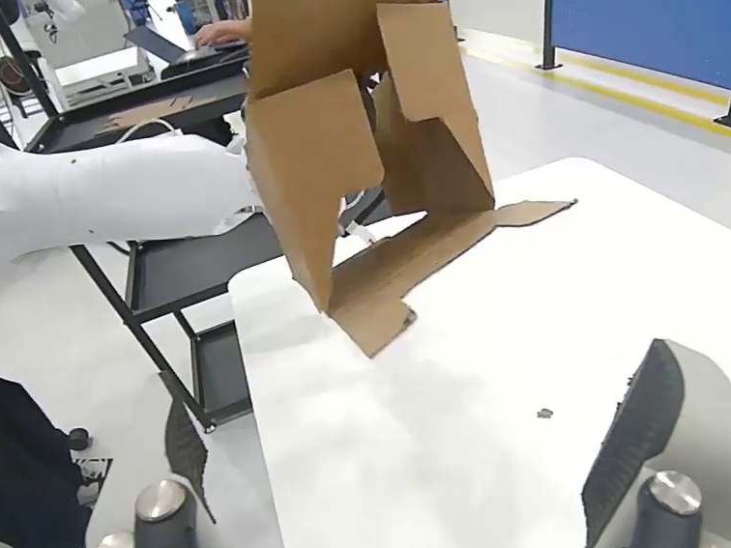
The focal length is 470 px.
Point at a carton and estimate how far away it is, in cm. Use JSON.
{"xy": [345, 5], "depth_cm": 16.0}
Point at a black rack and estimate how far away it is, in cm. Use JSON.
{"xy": [178, 274], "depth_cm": 105.3}
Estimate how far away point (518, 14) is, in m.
2.928
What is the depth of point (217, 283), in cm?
100.2
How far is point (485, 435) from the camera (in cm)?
40.6
